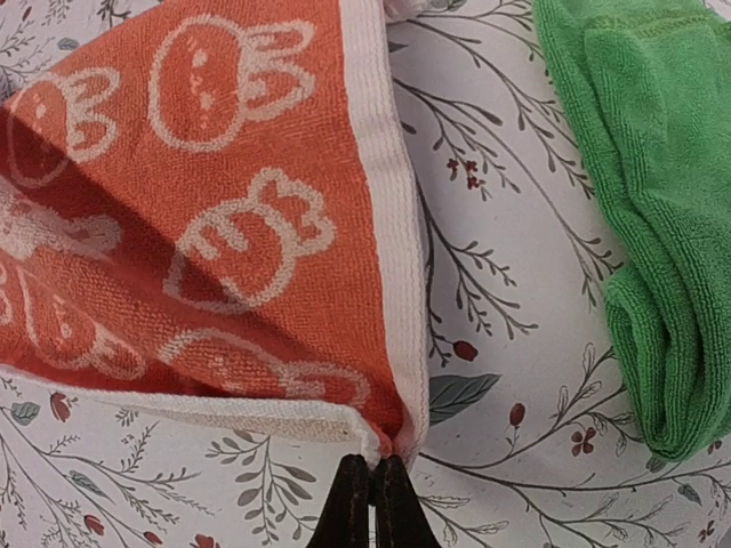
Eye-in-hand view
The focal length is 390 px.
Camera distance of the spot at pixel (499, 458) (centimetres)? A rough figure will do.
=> 12
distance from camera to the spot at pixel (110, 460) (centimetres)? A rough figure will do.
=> 12
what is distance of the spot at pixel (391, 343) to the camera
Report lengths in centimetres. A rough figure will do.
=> 11
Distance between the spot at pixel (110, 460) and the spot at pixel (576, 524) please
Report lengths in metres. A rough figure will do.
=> 0.19
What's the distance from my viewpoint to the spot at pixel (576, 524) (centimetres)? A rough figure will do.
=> 12
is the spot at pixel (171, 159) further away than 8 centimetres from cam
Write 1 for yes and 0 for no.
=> 1
